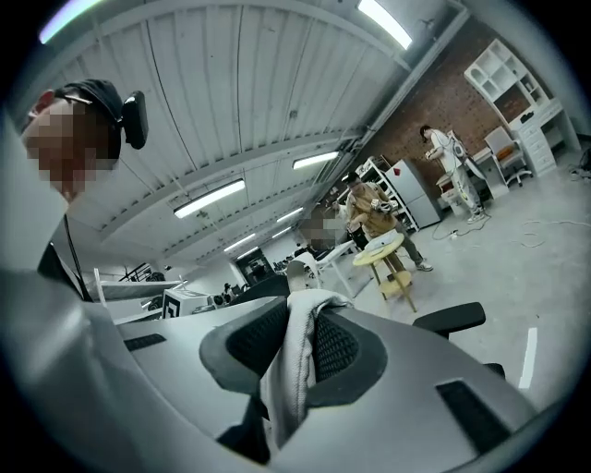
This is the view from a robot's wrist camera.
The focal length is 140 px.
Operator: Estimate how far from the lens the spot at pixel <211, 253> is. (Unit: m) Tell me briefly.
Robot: About 4.72 m.
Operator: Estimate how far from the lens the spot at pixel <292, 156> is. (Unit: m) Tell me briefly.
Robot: About 2.86 m.
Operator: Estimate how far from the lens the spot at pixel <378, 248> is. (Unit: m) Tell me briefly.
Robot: About 1.31 m.
